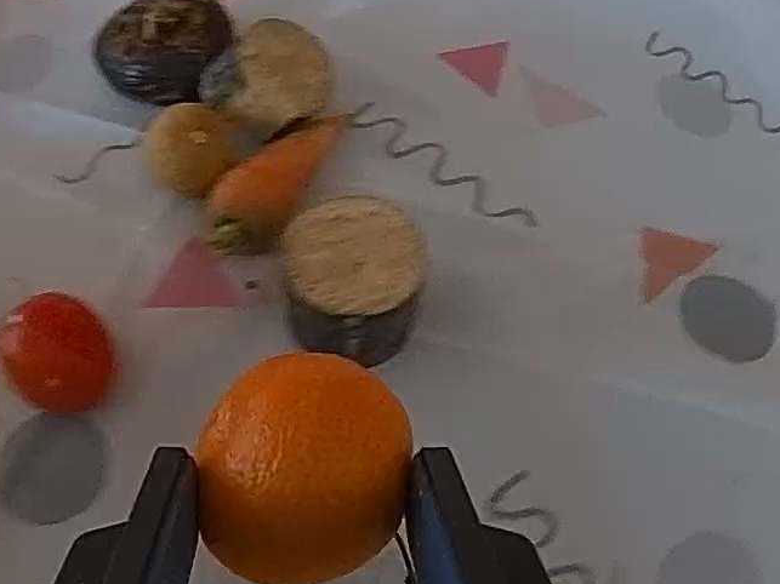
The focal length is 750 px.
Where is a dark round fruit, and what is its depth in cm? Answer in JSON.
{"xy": [161, 45], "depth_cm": 23.4}
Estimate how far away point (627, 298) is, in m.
0.197
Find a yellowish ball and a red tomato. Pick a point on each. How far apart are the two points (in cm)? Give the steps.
Yellowish ball: pixel (192, 147), depth ≈ 21.1 cm
Red tomato: pixel (57, 350), depth ≈ 17.6 cm
Offset across the image ≈ 6.2 cm
Depth offset = 21.1 - 17.6 = 3.5 cm
Total distance = √(offset across the image² + depth offset²) = √(6.2² + 3.5²) = 7.1 cm
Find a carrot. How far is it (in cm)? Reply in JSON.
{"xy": [273, 176], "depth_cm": 20.8}
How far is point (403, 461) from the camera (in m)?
0.114
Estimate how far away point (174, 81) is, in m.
0.235
